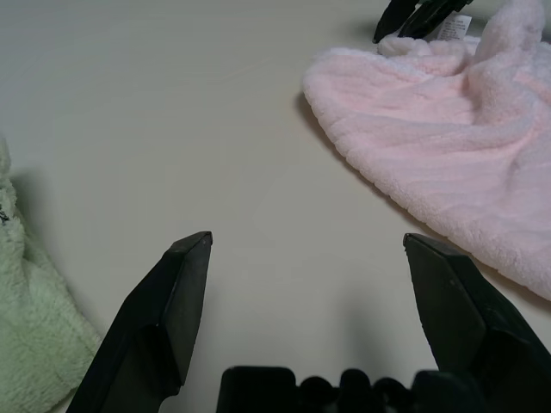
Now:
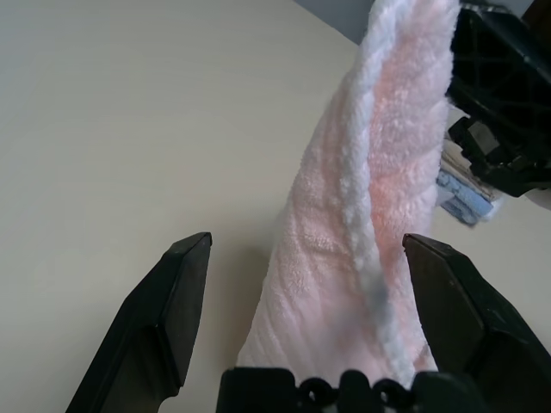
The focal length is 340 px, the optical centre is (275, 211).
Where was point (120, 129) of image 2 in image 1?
[88, 45]
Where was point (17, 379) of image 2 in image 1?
[87, 186]
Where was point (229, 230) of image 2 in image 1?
[215, 68]
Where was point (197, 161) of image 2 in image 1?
[166, 41]
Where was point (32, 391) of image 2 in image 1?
[102, 188]
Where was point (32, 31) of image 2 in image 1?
out of view
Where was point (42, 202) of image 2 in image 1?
[47, 101]
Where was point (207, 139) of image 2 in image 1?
[167, 27]
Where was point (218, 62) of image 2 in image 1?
out of view
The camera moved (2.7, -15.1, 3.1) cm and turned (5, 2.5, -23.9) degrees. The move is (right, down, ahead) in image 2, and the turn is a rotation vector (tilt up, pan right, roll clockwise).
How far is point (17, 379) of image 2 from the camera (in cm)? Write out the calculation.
Same point in image 1: (87, 186)
Lens distortion: small
With the camera's turn undone = (87, 186) rotated by (-5, -2.5, 23.9) degrees = (91, 137)
Parallax in y = 137 - 379 = -242 px
Pixels from centre = 137 - 211 = -74 px
Depth = (focal length × move down - pixels from centre × move ahead) / parallax = (340 × (-15.1) - (-74) × 3.1) / (-242) = (-5134 - (-229.4)) / (-242) = -4904.6 / (-242) = 20.3 cm
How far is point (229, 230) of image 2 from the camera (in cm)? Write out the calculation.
Same point in image 1: (215, 68)
Lens distortion: small
With the camera's turn undone = (215, 68) rotated by (-5, -2.5, 23.9) degrees = (258, 86)
Parallax in y = 86 - 230 = -144 px
Pixels from centre = 86 - 211 = -125 px
Depth = (focal length × move down - pixels from centre × move ahead) / parallax = (340 × (-15.1) - (-125) × 3.1) / (-144) = (-5134 - (-387.5)) / (-144) = -4746.5 / (-144) = 33.0 cm
